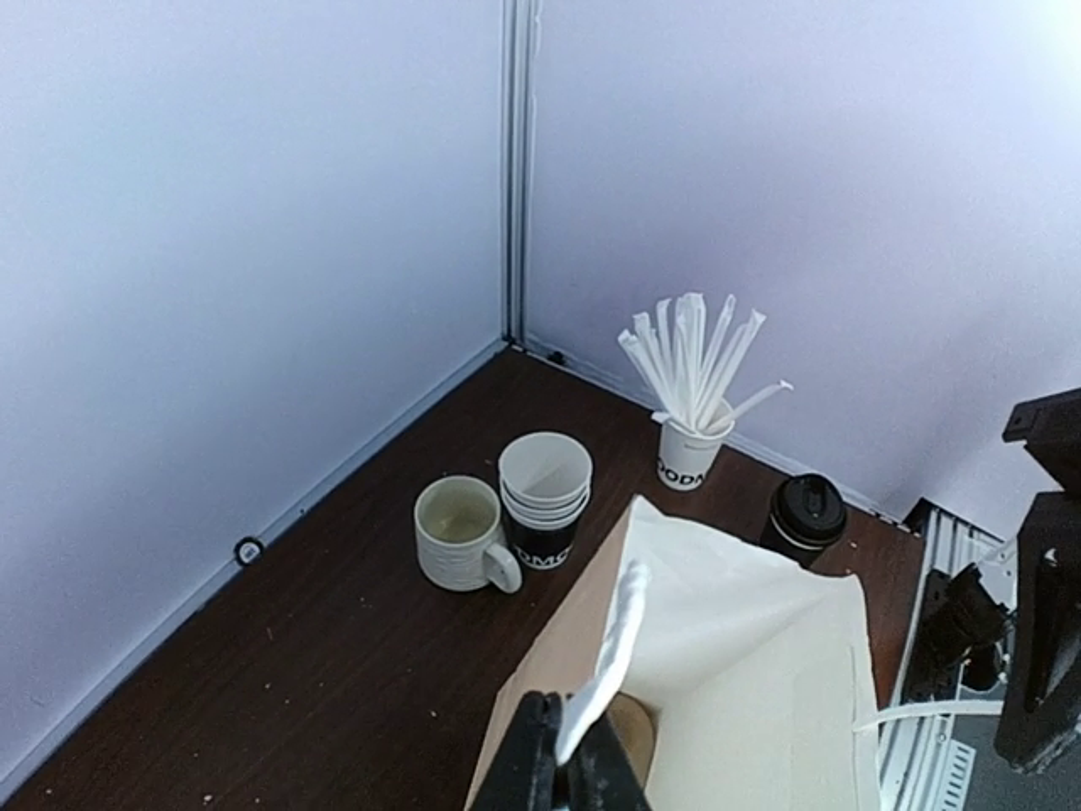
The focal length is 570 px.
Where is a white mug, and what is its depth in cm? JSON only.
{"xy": [463, 556], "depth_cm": 55.1}
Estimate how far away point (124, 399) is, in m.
0.421
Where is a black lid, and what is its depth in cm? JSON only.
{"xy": [808, 506], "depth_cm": 54.6}
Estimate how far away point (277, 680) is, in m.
0.498
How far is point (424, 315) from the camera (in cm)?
76.1
